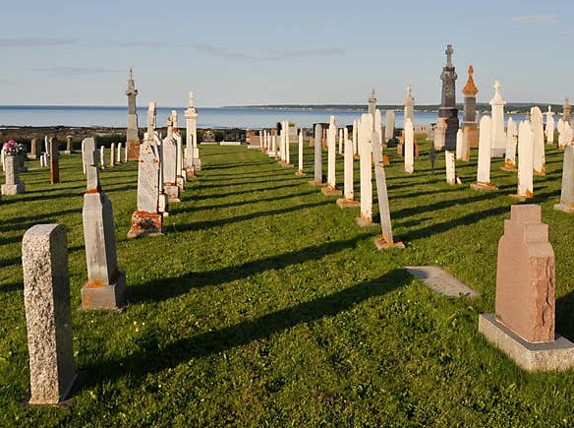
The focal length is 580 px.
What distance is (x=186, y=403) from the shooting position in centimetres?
465

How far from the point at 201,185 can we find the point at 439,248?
37.0 feet

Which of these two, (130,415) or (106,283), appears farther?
(106,283)

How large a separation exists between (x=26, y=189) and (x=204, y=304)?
1333 cm

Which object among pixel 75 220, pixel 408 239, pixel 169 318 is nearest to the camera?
pixel 169 318

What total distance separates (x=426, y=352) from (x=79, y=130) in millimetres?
80113

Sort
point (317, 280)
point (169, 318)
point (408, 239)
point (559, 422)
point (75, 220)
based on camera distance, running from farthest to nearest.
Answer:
point (75, 220), point (408, 239), point (317, 280), point (169, 318), point (559, 422)

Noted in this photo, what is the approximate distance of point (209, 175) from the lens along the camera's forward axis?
22.4 m

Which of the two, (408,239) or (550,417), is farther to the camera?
(408,239)

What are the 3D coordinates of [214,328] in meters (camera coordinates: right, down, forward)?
(-0.75, 1.19, 6.21)

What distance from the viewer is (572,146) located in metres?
11.5

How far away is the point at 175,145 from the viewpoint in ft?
50.0

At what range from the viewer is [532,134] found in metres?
13.8

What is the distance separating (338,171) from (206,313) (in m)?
15.9

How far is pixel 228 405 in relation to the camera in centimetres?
457

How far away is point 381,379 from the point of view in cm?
490

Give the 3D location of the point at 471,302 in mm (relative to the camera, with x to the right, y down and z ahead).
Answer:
(2119, 1019, 6570)

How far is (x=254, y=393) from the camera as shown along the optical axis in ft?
15.6

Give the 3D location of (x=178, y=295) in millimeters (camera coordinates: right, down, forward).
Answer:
(-1329, 1006, 7370)

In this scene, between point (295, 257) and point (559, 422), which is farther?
point (295, 257)

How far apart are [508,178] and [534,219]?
44.0 feet

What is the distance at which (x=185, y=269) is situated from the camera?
338 inches

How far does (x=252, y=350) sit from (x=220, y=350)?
299mm
